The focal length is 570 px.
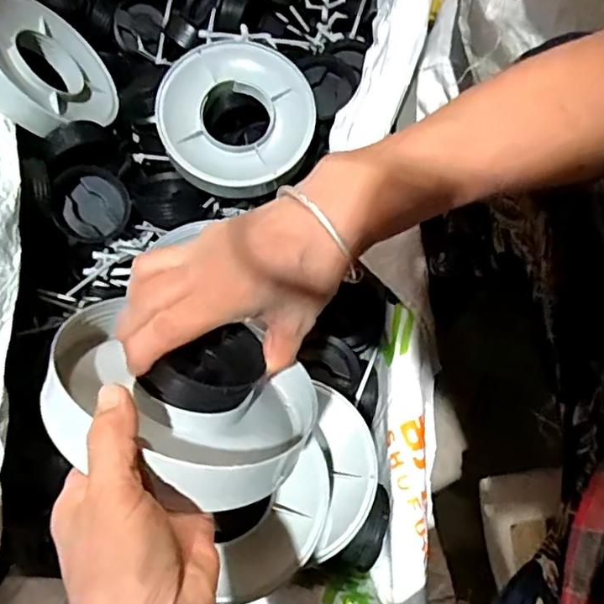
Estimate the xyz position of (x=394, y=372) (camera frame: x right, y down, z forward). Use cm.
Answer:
(8.5, 6.5, 52.0)

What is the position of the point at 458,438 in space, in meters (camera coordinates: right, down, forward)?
(0.200, 0.175, 0.725)

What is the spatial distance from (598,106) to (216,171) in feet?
1.200

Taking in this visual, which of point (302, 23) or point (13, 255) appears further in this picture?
point (302, 23)

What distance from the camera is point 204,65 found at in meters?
0.592

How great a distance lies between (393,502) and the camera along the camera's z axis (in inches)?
18.85

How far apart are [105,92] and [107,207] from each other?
0.487ft

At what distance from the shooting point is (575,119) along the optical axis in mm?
292

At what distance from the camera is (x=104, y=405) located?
0.268m

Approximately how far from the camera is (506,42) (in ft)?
1.700

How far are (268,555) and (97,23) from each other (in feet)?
2.249

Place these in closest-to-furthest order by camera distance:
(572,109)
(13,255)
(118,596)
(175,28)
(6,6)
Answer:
(118,596) → (572,109) → (13,255) → (6,6) → (175,28)

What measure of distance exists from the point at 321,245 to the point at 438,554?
450mm

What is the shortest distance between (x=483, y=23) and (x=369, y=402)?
386 mm

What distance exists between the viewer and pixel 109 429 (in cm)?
25.7

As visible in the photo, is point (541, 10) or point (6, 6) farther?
point (6, 6)

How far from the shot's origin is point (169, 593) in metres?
0.237

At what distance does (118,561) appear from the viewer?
0.762 feet

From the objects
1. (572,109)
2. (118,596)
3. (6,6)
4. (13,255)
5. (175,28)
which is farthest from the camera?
(175,28)

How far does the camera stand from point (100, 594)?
22.9 centimetres

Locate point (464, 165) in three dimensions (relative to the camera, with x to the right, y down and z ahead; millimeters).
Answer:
(86, -72, 304)

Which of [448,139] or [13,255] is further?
[13,255]

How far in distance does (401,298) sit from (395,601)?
10.17 inches
